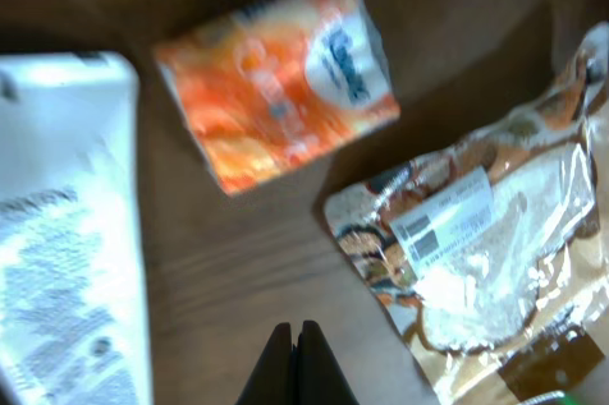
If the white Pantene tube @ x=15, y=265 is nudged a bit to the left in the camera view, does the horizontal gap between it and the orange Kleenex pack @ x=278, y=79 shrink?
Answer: no
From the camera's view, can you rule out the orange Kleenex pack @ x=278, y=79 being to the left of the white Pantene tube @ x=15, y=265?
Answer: yes
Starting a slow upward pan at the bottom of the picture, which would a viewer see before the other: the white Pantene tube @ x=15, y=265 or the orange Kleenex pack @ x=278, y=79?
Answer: the white Pantene tube
